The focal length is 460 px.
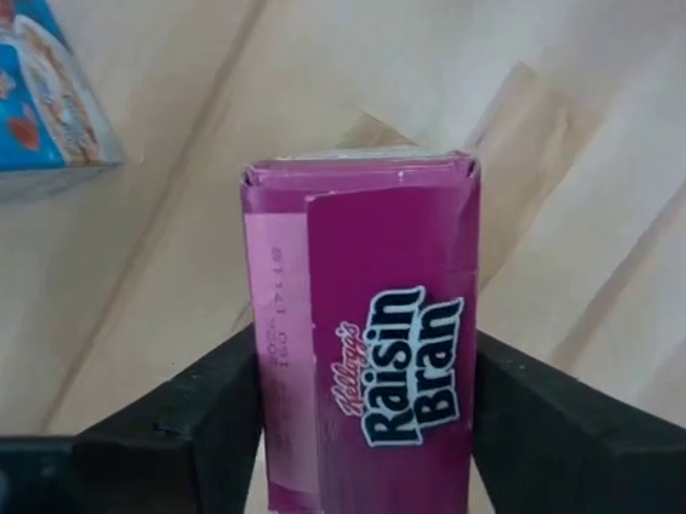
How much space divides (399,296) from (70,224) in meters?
0.179

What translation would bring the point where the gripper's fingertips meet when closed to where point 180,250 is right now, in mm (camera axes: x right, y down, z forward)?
(-76, -23, 93)

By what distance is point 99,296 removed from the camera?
207mm

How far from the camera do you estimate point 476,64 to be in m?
0.189

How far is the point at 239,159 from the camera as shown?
195mm

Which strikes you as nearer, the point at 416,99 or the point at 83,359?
the point at 416,99

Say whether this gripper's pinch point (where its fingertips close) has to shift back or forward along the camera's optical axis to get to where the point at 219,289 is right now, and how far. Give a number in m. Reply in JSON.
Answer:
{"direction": "forward", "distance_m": 0.097}

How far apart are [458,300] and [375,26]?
144 mm

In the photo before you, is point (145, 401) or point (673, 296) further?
point (673, 296)

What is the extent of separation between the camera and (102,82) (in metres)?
0.187

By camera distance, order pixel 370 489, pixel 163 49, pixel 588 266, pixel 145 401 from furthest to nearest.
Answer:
pixel 588 266
pixel 163 49
pixel 370 489
pixel 145 401

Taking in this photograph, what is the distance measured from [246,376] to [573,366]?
18.9 centimetres

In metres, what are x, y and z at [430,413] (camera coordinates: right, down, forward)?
(0.016, 0.028, 0.084)

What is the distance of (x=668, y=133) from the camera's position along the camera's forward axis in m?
0.196

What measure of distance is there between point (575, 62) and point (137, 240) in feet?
0.647

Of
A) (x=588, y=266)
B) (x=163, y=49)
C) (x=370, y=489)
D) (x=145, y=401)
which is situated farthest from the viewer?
(x=588, y=266)

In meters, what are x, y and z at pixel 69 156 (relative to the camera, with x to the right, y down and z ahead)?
(-0.094, -0.035, 0.153)

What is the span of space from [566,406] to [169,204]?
17.5 cm

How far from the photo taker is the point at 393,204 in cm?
7.6

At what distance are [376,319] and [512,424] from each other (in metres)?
0.027

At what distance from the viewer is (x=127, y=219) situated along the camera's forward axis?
19.9 centimetres

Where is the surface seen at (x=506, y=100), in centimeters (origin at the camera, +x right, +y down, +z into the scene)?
(6.6, -6.4, 19.2)

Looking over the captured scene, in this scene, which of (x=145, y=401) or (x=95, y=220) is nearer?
(x=145, y=401)

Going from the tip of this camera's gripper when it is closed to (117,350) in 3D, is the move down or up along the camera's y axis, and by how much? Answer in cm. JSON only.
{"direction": "down", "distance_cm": 2.4}

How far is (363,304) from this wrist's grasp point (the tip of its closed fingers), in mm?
33

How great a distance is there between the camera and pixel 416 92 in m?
0.191

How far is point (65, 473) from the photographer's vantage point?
0.034m
